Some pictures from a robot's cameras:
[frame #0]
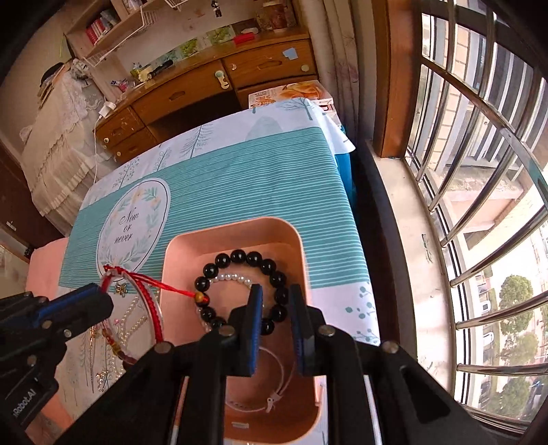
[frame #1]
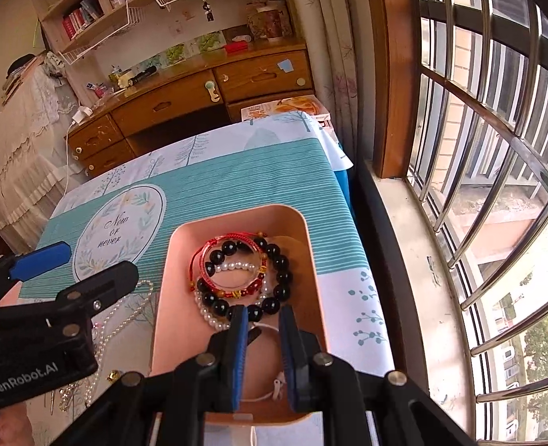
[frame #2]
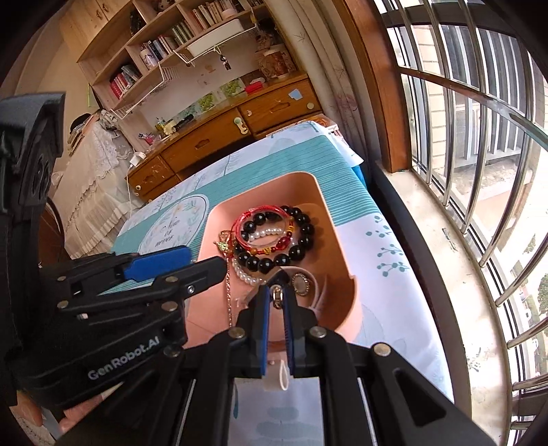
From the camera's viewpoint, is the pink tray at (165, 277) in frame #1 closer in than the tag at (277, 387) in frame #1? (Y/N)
N
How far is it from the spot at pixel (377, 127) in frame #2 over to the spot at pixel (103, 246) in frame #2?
1985 millimeters
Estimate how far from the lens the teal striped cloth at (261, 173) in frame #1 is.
330 millimeters
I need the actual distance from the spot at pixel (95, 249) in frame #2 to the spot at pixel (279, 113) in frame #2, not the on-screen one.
1797 millimeters
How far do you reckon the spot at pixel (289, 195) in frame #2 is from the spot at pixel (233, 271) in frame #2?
106 millimeters
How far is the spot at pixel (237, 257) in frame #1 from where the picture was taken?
239 millimeters
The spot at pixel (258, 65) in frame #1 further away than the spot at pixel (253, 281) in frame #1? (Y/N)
Y
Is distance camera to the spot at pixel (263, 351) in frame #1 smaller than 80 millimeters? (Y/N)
N
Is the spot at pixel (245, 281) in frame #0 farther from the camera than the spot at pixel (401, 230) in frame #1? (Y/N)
N
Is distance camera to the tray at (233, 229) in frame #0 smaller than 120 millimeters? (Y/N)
N
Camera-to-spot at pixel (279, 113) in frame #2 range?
810 millimeters
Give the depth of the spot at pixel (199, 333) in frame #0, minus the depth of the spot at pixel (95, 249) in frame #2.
-1144 millimeters
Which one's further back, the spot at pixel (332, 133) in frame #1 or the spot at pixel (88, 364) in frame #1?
the spot at pixel (332, 133) in frame #1
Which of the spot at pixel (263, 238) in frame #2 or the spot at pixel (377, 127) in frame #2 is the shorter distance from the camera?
the spot at pixel (263, 238) in frame #2
